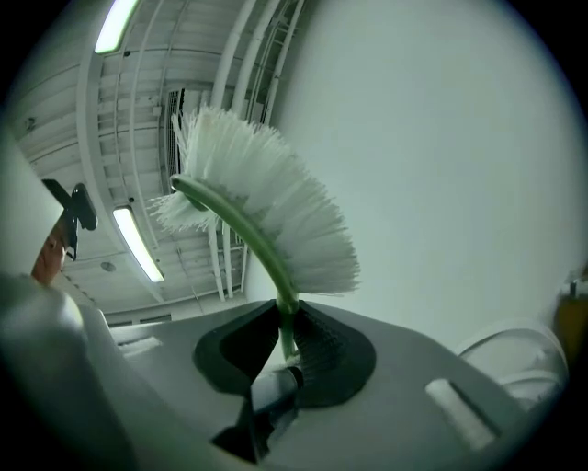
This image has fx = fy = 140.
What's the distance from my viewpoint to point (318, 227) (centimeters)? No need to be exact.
9

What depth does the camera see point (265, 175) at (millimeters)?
82

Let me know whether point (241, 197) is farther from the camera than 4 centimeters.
yep

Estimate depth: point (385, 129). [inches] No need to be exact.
16

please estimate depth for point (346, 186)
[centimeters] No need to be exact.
59

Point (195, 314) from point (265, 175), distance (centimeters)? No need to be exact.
298

